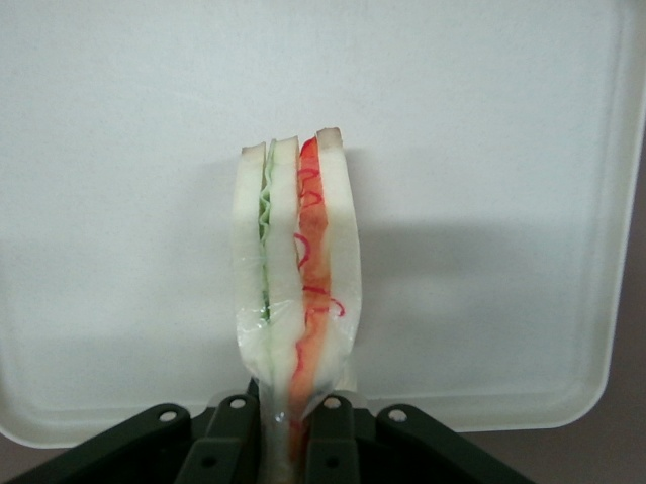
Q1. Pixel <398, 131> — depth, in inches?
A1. Pixel <398, 131> is at a depth of 9 in.

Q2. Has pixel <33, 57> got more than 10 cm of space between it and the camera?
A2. yes

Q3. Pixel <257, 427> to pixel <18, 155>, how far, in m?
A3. The estimated distance from pixel <18, 155> to pixel <257, 427> is 0.21 m.

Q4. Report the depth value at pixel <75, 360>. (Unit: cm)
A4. In camera coordinates, pixel <75, 360> has a depth of 24 cm.

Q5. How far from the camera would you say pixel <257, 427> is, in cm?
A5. Looking through the camera, pixel <257, 427> is about 11 cm away.

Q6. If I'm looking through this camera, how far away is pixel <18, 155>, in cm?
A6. Pixel <18, 155> is at a depth of 22 cm.

